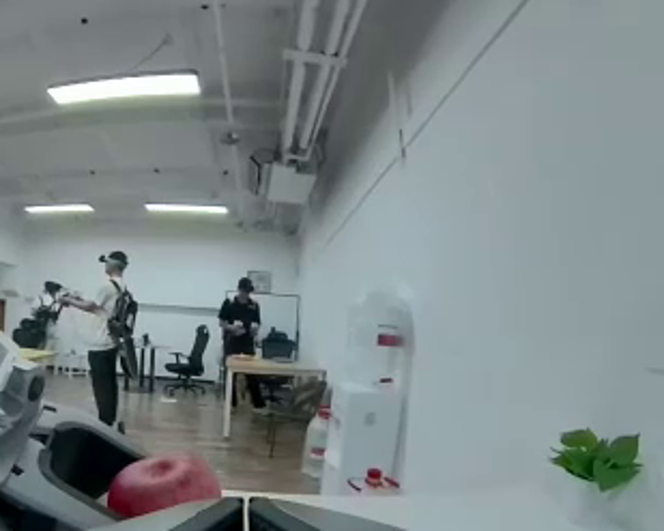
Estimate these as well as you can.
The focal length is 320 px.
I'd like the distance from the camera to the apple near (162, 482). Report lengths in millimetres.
140 millimetres
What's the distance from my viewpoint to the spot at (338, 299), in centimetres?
298.2 centimetres
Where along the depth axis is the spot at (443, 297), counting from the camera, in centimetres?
138.4 centimetres
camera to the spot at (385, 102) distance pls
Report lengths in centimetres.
230.9 centimetres
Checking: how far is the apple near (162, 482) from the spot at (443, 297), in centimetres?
136.8 centimetres
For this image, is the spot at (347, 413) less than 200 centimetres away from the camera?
yes
